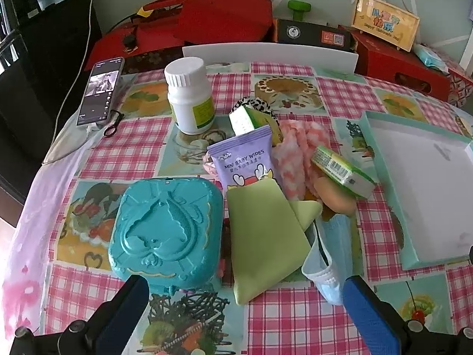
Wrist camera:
How much length does the green cloth near (268, 242) have?
1) 90mm
2) 126mm

1

What gripper opening do I need for the green cloth near (268, 242)?
1) 60mm
2) 34mm

1

what depth is the green cloth near (268, 242) at
1) 84mm
2) 401mm
3) 184mm

3

How far off is the blue face mask near (327, 265) from the green cloth near (268, 242)?
1) 29mm
2) 51mm

2

